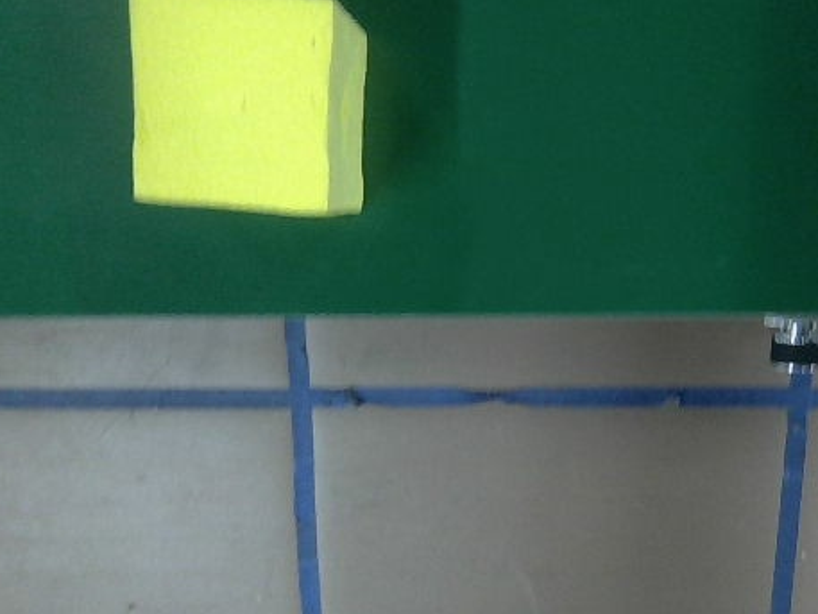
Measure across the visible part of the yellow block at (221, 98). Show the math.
Real size ≈ 7.6 cm
Edges: (133, 96), (364, 103)
Size in pixels = √((364 - 133)² + (103 - 96)²) = 231 px
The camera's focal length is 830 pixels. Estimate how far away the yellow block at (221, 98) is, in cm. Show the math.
Distance = focal length × real size / size in pixels = 830 × 7.6 / 231 = 27.3 cm
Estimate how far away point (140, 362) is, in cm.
39.6
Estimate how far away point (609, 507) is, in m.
0.41
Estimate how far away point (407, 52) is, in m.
0.30
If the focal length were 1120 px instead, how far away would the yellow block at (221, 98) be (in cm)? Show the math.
Distance = focal length × real size / size in pixels = 1120 × 7.6 / 231 = 36.8 cm
